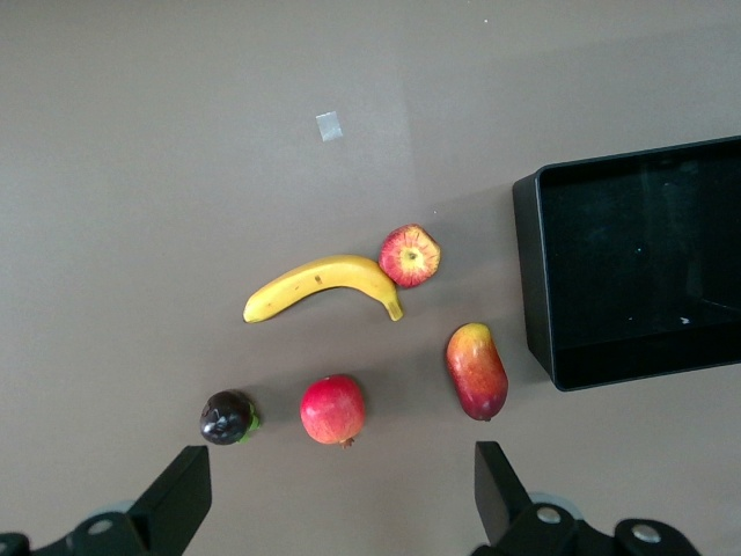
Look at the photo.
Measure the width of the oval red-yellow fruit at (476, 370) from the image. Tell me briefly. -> My estimate is 6.2cm.
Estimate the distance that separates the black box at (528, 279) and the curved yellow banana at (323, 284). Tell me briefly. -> I get 24.2cm.
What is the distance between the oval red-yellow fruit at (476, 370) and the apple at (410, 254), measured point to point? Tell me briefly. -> Around 16.1cm, point to point.
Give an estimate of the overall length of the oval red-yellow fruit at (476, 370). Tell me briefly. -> Somewhere around 11.7cm.
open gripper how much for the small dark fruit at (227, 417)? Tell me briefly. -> Somewhere near 6.1cm.
